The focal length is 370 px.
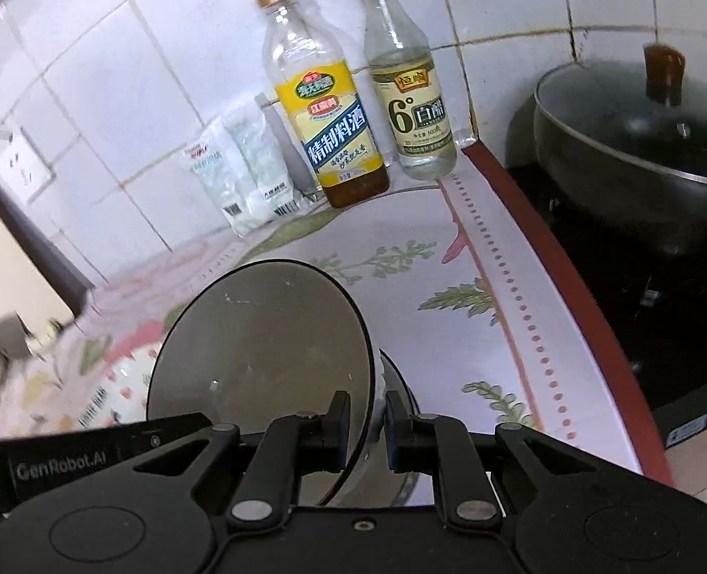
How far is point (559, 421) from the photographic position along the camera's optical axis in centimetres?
20.4

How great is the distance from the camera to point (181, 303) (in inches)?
16.61

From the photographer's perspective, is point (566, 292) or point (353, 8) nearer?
point (566, 292)

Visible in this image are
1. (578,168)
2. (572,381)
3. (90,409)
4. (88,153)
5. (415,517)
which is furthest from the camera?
(88,153)

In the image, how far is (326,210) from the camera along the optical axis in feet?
1.43

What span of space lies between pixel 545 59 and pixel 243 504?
1.659 feet

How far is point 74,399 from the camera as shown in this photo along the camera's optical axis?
391mm

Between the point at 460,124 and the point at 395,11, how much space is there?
6.91 inches

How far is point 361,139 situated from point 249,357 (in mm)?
278

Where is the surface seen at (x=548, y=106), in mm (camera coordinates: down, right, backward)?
(-166, 173, -280)

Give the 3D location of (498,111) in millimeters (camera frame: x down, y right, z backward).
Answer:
(-223, 178, -413)

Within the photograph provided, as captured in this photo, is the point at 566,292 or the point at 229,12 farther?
the point at 229,12

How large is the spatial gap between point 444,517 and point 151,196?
0.52 meters

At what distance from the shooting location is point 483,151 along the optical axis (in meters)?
0.41

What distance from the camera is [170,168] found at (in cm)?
43.1

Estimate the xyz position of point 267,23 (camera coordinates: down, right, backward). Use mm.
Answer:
(-280, -92, -321)

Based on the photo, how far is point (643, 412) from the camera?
0.590ft

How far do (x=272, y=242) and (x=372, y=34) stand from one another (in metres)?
0.26

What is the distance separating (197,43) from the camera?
324 millimetres

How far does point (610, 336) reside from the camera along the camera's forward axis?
0.22 metres

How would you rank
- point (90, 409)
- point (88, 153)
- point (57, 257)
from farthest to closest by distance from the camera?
point (57, 257) → point (88, 153) → point (90, 409)

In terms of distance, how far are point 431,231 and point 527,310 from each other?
0.13 m

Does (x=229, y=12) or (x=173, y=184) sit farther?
(x=173, y=184)
